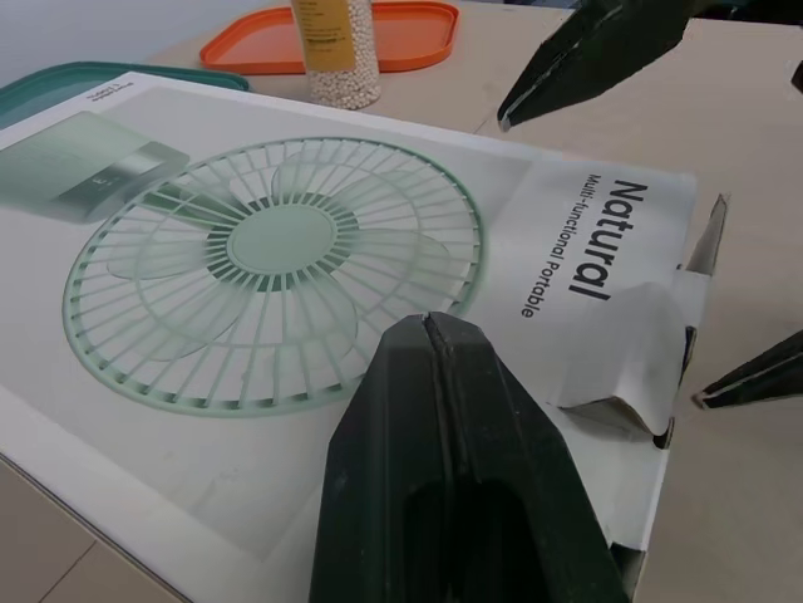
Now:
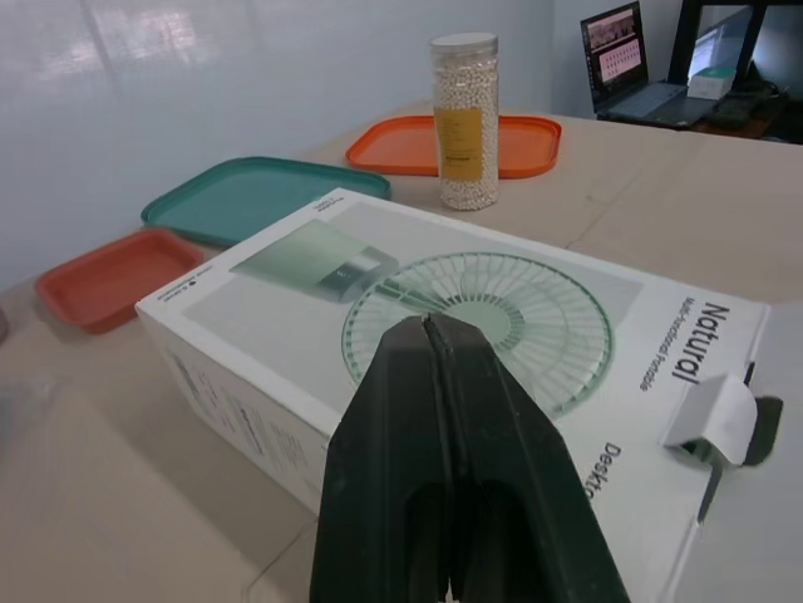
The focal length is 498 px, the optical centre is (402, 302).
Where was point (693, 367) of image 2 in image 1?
[599, 274]
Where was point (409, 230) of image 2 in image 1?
[215, 115]
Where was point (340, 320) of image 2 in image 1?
[76, 248]
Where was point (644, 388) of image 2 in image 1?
[528, 314]
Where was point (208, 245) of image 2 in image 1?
hidden
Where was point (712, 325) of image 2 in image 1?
[624, 211]
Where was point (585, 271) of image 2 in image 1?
[452, 152]
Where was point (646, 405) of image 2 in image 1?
[532, 340]
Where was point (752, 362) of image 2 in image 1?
[680, 260]
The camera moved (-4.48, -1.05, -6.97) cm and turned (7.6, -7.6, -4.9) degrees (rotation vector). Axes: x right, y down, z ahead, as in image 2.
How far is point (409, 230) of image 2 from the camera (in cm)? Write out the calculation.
In image 1: (215, 115)
Lens distortion: small
Corrected for the turn = (215, 115) rotated by (-7.6, 7.6, 4.9) degrees = (305, 181)
Parallax in x = 305 − 409 = -104 px
Pixels from centre = 305 − 402 = -97 px
Depth = (focal length × move right − pixels from centre × move ahead) ÷ parallax = (498 × (-4.48) − (-97) × (-6.97)) ÷ (-104) = (-2231.04 − 676.09) ÷ (-104) = -2907.13 ÷ (-104) = 28.0 cm
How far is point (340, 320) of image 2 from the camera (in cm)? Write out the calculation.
In image 1: (76, 248)
Lens distortion: small
Corrected for the turn = (76, 248) rotated by (-7.6, 7.6, 4.9) degrees = (168, 293)
Parallax in x = 168 − 340 = -172 px
Pixels from centre = 168 − 402 = -234 px
Depth = (focal length × move right − pixels from centre × move ahead) ÷ parallax = (498 × (-4.48) − (-234) × (-6.97)) ÷ (-172) = (-2231.04 − 1630.98) ÷ (-172) = -3862.02 ÷ (-172) = 22.5 cm
